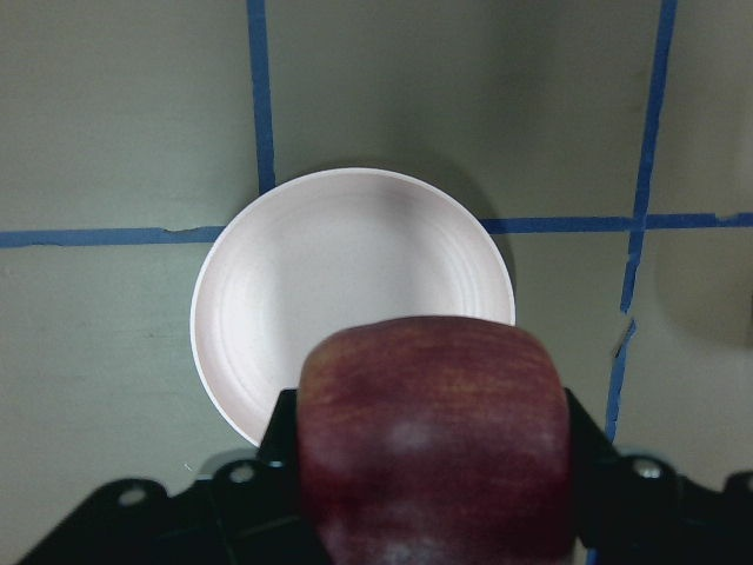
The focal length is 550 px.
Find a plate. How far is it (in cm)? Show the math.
Position in the image: (344, 247)
Opposite edges: (194, 350), (473, 217)
Size in pixels = sqrt((473 - 194)^2 + (350 - 217)^2) = 309 px
Physical size: about 18.4 cm
Distance = focal length * physical size / size in pixels = 550 * 18.4 / 309 = 32.8 cm
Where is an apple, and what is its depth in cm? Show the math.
Position in the image: (435, 429)
Opposite edges: (298, 442), (569, 439)
Size in pixels = sqrt((569 - 298)^2 + (442 - 439)^2) = 271 px
Physical size: about 6.1 cm
Distance = focal length * physical size / size in pixels = 550 * 6.1 / 271 = 12.4 cm
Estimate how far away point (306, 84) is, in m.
0.317
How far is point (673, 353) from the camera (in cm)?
39.9
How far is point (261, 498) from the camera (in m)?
0.100
